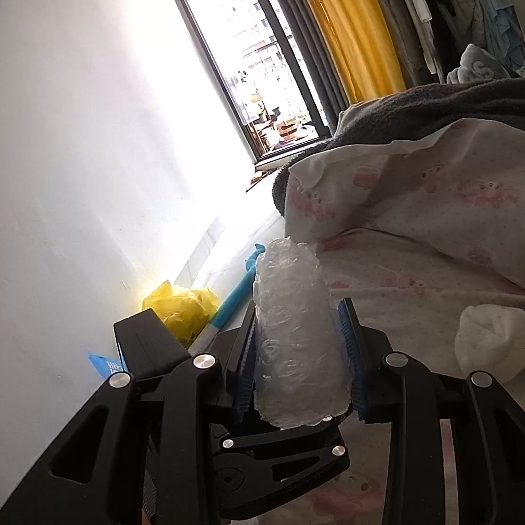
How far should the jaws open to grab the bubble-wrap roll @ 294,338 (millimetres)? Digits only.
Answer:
31
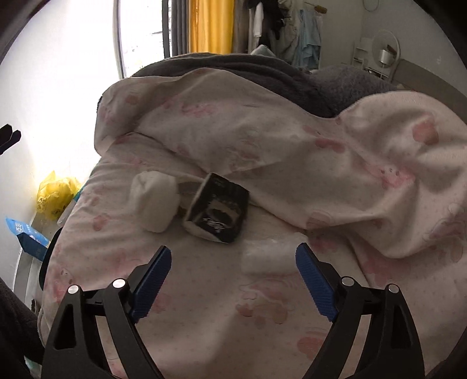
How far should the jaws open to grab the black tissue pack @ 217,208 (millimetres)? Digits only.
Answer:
58
